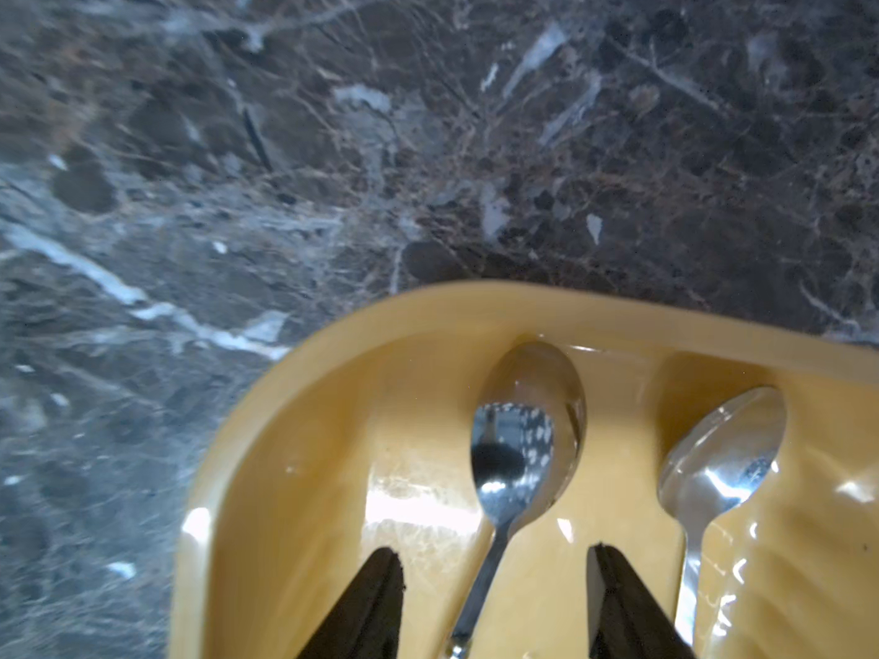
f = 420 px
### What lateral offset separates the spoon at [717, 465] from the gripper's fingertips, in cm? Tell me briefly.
Roughly 6.5 cm to the right for the spoon at [717, 465].

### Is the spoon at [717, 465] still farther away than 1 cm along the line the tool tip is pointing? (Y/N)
Y

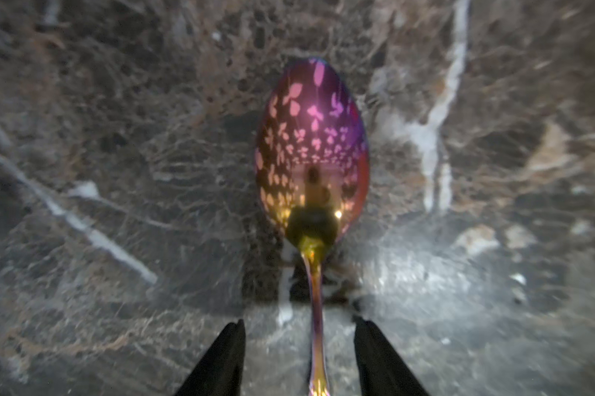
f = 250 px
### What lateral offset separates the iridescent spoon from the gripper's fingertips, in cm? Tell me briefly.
Roughly 0.5 cm to the right for the iridescent spoon.

